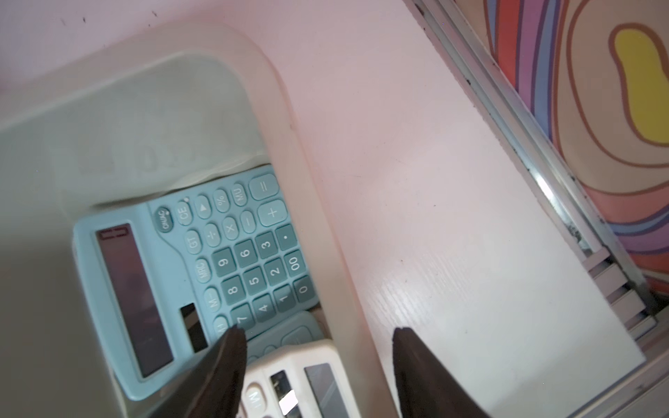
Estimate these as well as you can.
Input: what depth is the spot at (x=197, y=252) at
Output: 0.172 metres.
Input: I'd like the distance from the camera to the blue calculator at (x=202, y=268).
Output: 0.172 metres.
Input: Work out how far the spot at (x=121, y=229) is from the camera's viewpoint.
Output: 0.158 metres.
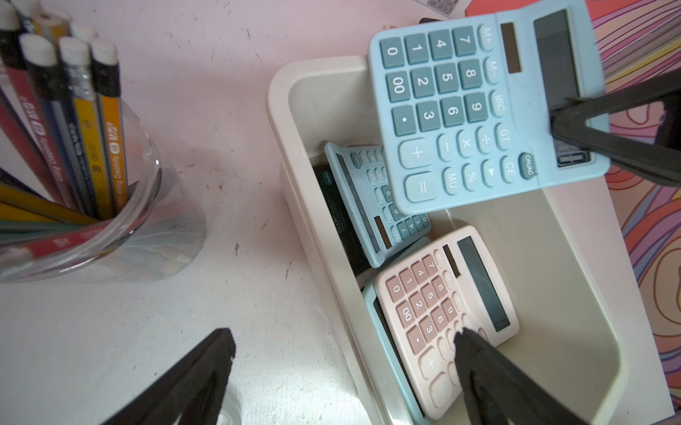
Input: what depth is the blue calculator at (x=460, y=111) at
Output: 0.167 metres.
Input: I'd like the distance from the camera to the pink calculator at (x=441, y=305).
Output: 0.227 metres.
Input: Work out how far the spot at (x=513, y=98) is from the camera's viewpoint.
Output: 0.169 metres.
